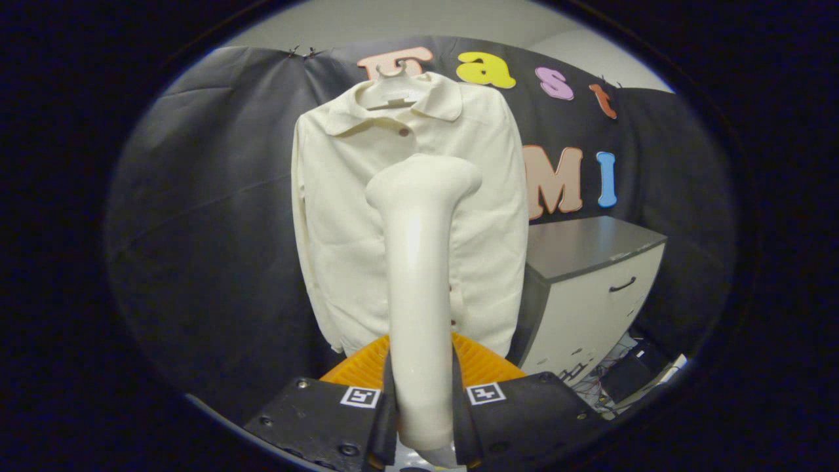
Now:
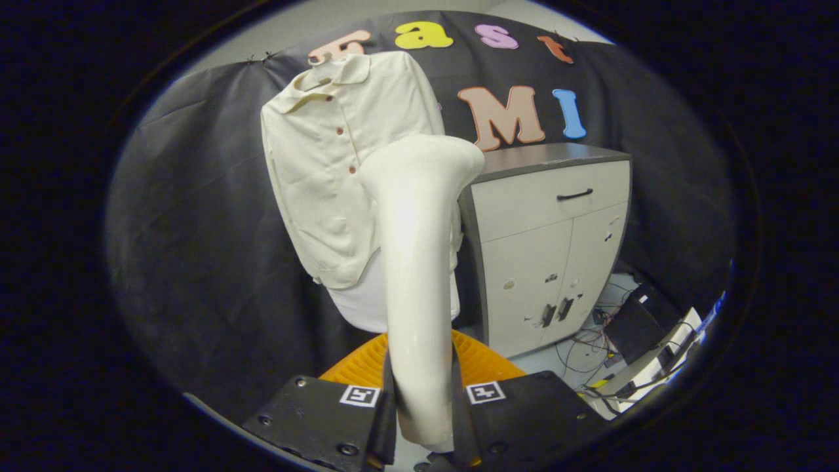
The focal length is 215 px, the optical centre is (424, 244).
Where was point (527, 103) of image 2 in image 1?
[574, 168]
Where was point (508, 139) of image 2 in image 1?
[551, 208]
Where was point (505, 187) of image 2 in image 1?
[577, 283]
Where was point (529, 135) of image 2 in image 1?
[569, 204]
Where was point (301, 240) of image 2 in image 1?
[330, 313]
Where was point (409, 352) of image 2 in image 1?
on the gripper
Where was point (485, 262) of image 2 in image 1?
[533, 349]
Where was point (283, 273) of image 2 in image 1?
[292, 333]
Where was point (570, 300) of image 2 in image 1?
[584, 365]
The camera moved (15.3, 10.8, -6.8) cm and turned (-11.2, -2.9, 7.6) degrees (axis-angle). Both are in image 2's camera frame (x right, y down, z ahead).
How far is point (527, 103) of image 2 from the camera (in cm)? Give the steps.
Match in image 1: (574, 168)
Lens distortion: too large to triangulate
Depth ≈ 60.4 cm
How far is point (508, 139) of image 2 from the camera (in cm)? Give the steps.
Match in image 1: (551, 208)
Lens distortion: too large to triangulate
Depth ≈ 69.9 cm
